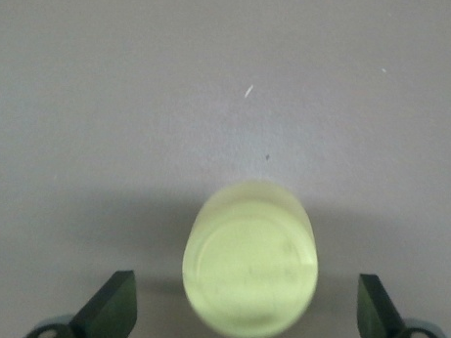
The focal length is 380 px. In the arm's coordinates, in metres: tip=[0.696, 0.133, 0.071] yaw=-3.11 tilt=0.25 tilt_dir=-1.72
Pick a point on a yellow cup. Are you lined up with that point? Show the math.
Yellow cup: at (250, 258)
Where the gripper would land: (250, 283)
Gap right in the image ≈ 0.000 m
Gap up in the image ≈ 0.014 m
Image right, in the arm's axes = (cos(yaw), sin(yaw)) = (cos(-3.11), sin(-3.11)) = (-1.000, -0.032)
Image up, in the arm's axes = (-sin(yaw), cos(yaw)) = (0.032, -1.000)
Move = gap right * image right + gap up * image up = 0.000 * (-1.000, -0.032) + 0.014 * (0.032, -1.000) = (0.000, -0.014) m
New position = tip + move = (0.696, 0.133) + (0.000, -0.014) = (0.696, 0.119) m
Length of the move = sqrt(0.000^2 + (-0.014)^2) = 0.014 m
Lined up (within 0.02 m)? 0.014 < 0.02, so yes
